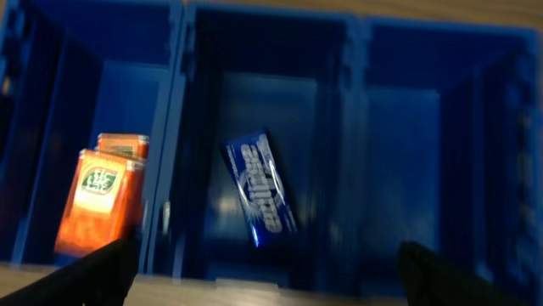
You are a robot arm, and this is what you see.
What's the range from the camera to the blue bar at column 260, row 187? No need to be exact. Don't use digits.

one hundred ninety-eight millimetres

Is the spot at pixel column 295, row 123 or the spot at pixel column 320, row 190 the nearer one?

the spot at pixel column 320, row 190

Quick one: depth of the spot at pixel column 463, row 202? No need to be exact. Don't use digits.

one hundred ninety-one millimetres

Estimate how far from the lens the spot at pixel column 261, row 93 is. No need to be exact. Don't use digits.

two hundred twenty-eight millimetres

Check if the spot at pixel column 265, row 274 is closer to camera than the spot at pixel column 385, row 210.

yes

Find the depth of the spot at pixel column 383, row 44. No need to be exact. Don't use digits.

one hundred seventy-five millimetres

